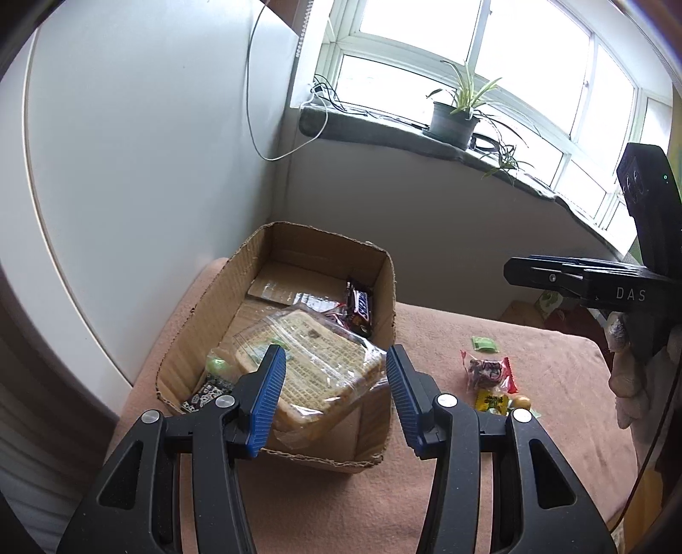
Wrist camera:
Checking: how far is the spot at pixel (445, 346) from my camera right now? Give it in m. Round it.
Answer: I'd say 0.31 m.
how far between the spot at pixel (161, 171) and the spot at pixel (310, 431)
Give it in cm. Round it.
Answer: Just about 26 cm.
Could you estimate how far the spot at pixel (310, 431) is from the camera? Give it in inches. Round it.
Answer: I'd estimate 6 in.
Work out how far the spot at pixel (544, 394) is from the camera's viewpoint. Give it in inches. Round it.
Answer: That's 11 in.
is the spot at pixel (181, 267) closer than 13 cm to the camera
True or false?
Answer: false
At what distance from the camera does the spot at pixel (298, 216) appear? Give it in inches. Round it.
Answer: It's roughly 29 in from the lens.
